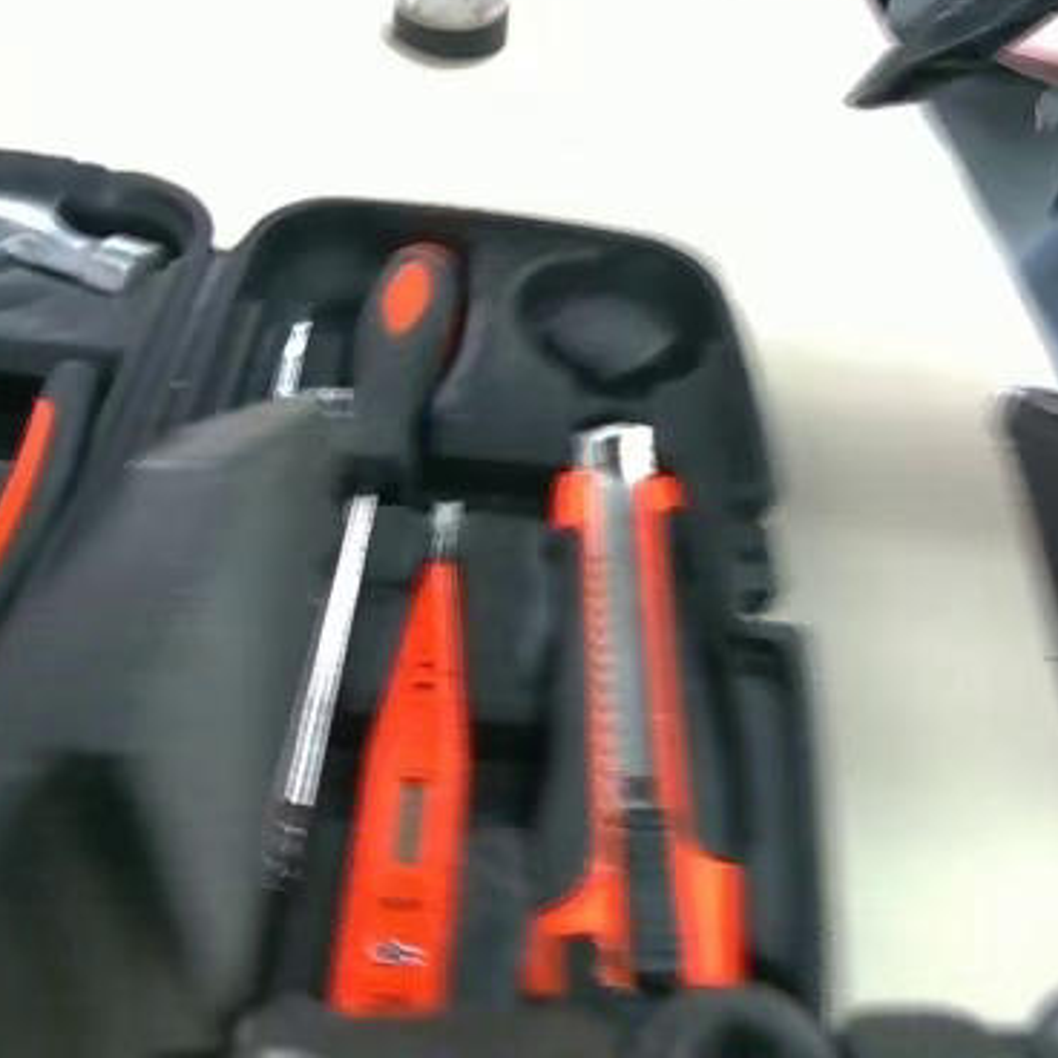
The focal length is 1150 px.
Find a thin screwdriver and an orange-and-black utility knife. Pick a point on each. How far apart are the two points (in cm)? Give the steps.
Thin screwdriver: at (406, 317), depth ≈ 30.2 cm
Orange-and-black utility knife: at (401, 898), depth ≈ 19.6 cm
Difference in the image plane ≈ 10.7 cm
Depth difference = 30.2 - 19.6 = 10.6 cm
Straight-line distance = √(difference in the image plane² + depth difference²) = √(10.7² + 10.6²) = 15.1 cm
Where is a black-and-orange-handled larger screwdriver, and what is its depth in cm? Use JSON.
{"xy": [645, 907], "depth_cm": 20.3}
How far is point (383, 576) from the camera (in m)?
0.244
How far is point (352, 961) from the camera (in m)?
0.189
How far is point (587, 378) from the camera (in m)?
0.305
